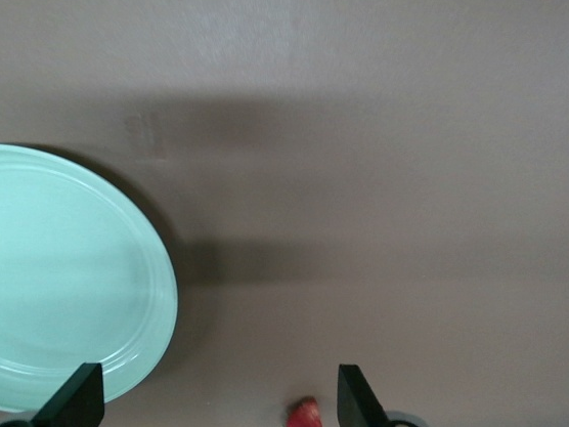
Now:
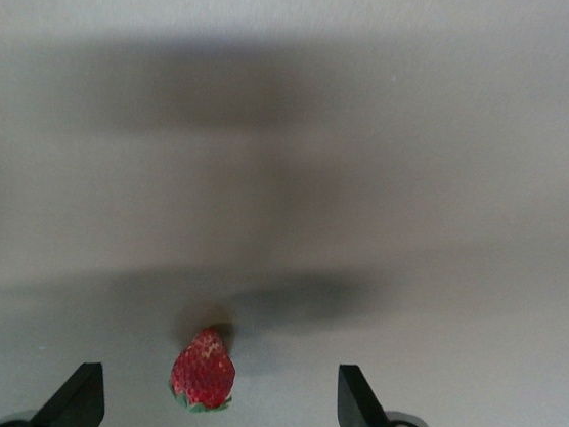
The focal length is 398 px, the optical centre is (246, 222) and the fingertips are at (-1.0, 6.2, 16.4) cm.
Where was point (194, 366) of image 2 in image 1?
[303, 423]
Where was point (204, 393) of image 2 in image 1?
out of view
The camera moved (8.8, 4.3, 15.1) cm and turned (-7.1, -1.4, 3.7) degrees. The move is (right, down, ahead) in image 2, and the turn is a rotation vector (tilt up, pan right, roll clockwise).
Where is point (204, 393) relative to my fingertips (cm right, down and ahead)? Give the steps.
In image 1: out of view, so can't triangulate
Estimated depth ~ 17.3 cm
Right of the camera = (x - centre x) * depth / focal length = (204 - 246) * 17.3 / 398 = -1.8 cm
Down from the camera = (y - centre y) * depth / focal length = (393 - 222) * 17.3 / 398 = 7.4 cm
From the fingertips = (right, down, depth) - fingertips = (-1.8, 7.4, 17.3) - (-1.0, 6.2, 16.4) = (-0.8, 1.2, 0.9) cm
Between the fingers? maybe
